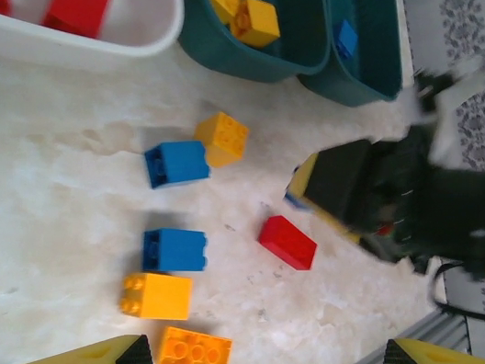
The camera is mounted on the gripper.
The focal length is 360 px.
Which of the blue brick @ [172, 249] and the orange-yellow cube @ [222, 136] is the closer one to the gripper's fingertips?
blue brick

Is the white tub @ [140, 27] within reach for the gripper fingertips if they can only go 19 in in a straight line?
yes

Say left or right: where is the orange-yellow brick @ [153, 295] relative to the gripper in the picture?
left

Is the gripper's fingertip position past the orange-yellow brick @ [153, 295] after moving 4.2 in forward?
no

